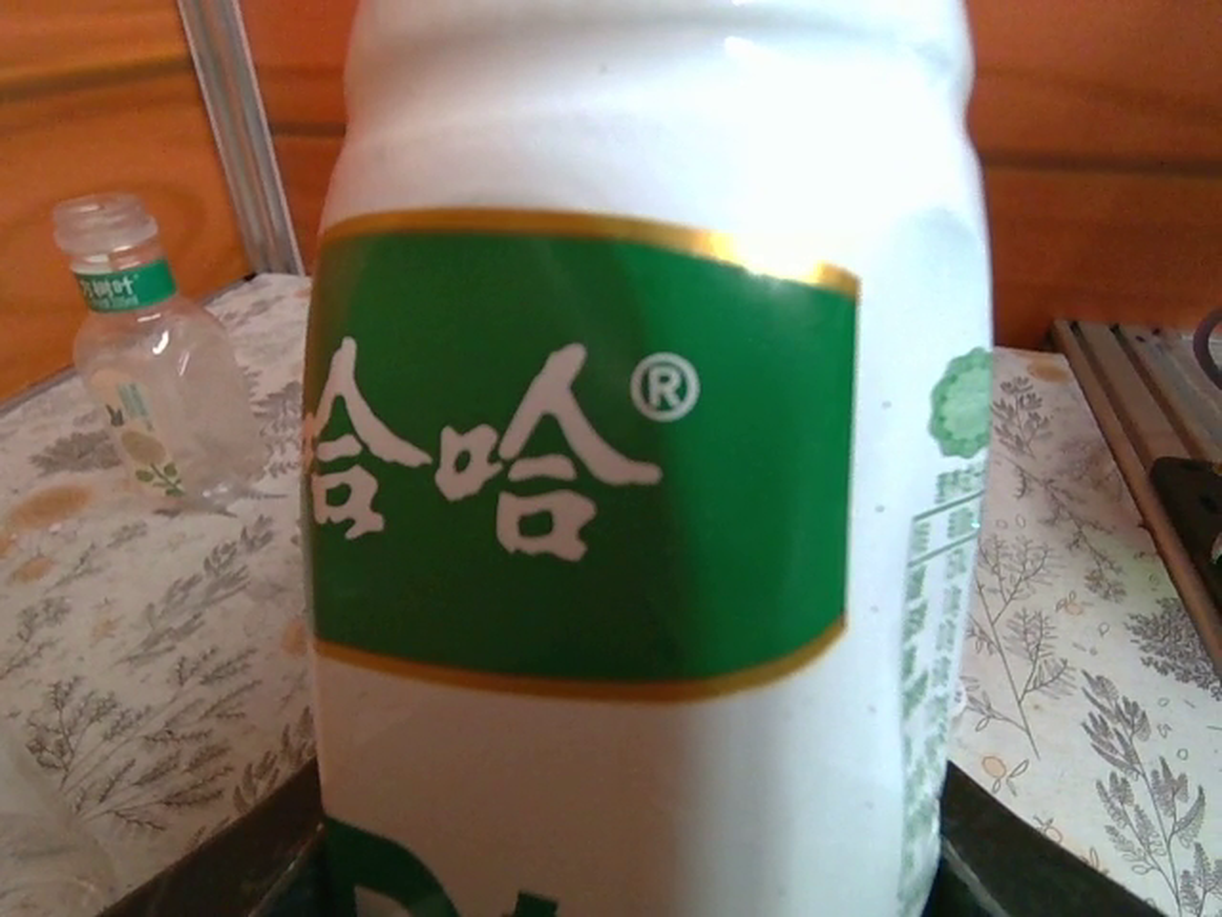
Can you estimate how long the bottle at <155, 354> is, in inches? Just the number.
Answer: 6.4
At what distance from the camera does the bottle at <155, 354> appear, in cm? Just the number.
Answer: 36.0
